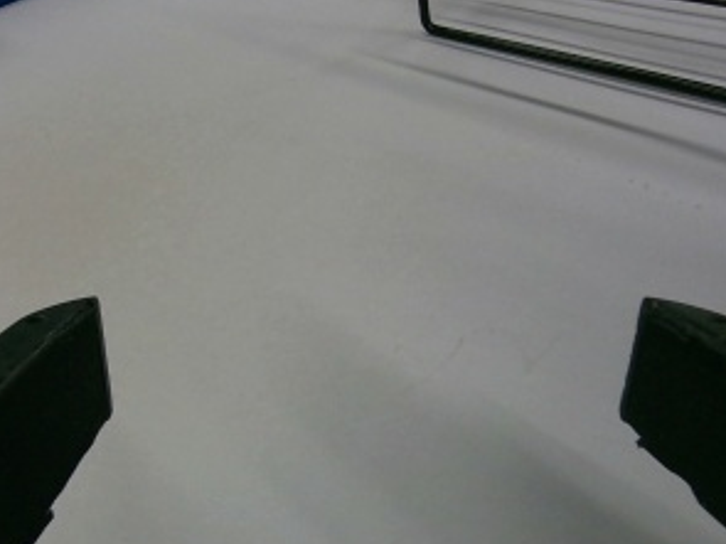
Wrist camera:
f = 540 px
[INFO] the point at (x=171, y=94) camera depth: 257 mm.
[INFO] the point at (x=294, y=530) → the point at (x=171, y=94) length: 214 mm.
[INFO] 3D distance between the point at (x=572, y=464) and the point at (x=631, y=264): 62 mm.
[INFO] point-to-point distance the point at (x=335, y=62)–the point at (x=446, y=168): 92 mm.
[INFO] estimated depth of the point at (x=572, y=464): 127 mm.
[INFO] the point at (x=631, y=264) observed depth: 158 mm.
[INFO] the point at (x=237, y=301)/the point at (x=335, y=62) closer to camera: The point at (x=237, y=301).
[INFO] the point at (x=446, y=168) depth estimate: 194 mm.
